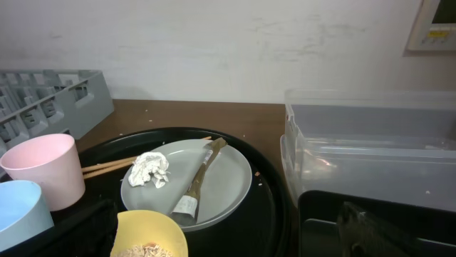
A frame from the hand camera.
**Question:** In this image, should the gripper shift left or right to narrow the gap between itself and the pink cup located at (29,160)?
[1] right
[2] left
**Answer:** 2

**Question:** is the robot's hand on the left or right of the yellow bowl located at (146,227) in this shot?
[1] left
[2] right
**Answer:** 2

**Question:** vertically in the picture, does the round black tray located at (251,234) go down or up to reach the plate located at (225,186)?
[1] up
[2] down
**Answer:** 1

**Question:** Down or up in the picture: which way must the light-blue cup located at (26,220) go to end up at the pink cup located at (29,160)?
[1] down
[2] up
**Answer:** 2

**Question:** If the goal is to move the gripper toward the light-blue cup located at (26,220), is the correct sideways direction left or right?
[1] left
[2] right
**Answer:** 1

